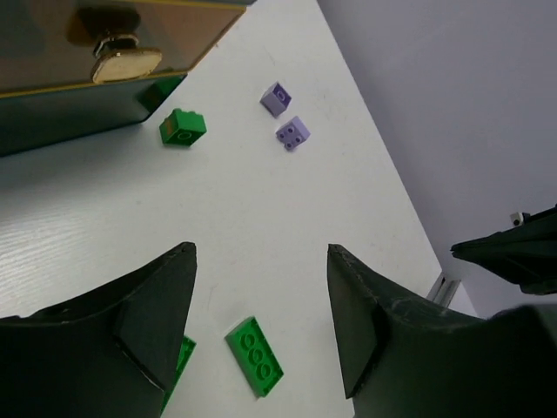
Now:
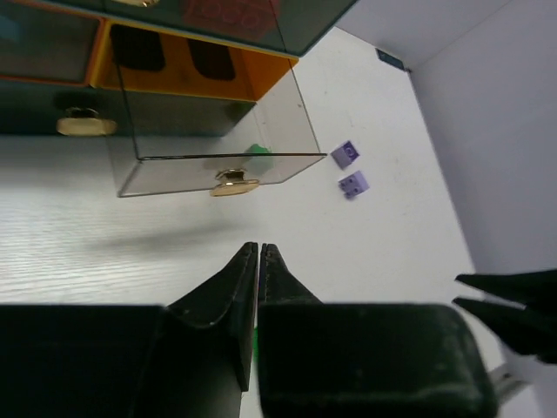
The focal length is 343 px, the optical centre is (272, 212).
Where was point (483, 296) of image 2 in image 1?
[418, 216]
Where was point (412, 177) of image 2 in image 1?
[342, 111]
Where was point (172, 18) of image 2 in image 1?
out of view
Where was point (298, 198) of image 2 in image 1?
[240, 163]
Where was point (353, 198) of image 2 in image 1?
[295, 148]
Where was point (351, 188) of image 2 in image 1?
[291, 138]
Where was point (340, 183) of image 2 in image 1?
[278, 134]
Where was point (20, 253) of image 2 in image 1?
out of view
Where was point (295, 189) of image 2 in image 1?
[234, 153]
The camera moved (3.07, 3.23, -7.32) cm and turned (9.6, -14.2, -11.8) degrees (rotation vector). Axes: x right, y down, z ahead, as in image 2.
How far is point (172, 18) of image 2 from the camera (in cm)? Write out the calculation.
In image 1: out of view, so can't triangulate
Estimated depth ≈ 22.4 cm
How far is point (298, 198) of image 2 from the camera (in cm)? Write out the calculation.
In image 1: (240, 163)
Lens distortion: small
Without the rotation = (240, 163) rotated by (-9.6, 14.2, 11.8) degrees = (330, 224)
Parallax in x = 330 - 298 = 32 px
Pixels from centre = 330 - 272 = 58 px
Depth = (focal length × move right - pixels from centre × move ahead) / parallax = (343 × 3.07 - 58 × (-7.32)) / 32 = (1053.01 - (-424.56)) / 32 = 1477.57 / 32 = 46.2 cm
